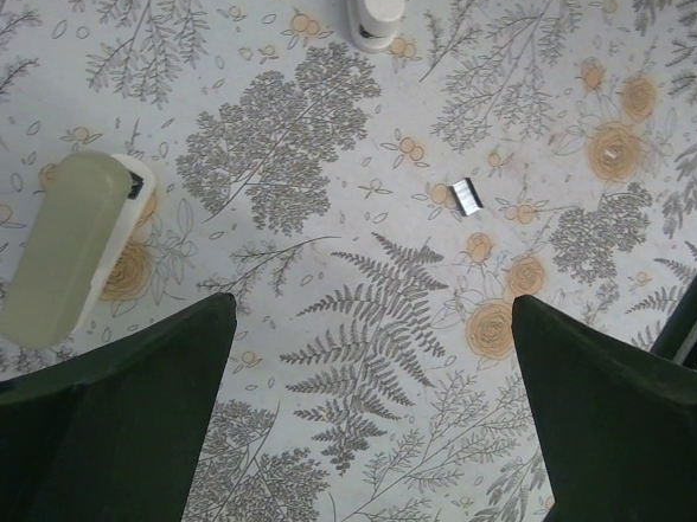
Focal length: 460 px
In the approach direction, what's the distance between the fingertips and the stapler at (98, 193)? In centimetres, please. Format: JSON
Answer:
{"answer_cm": 7.1}
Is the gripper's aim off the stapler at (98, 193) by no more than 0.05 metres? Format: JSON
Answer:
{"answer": false}
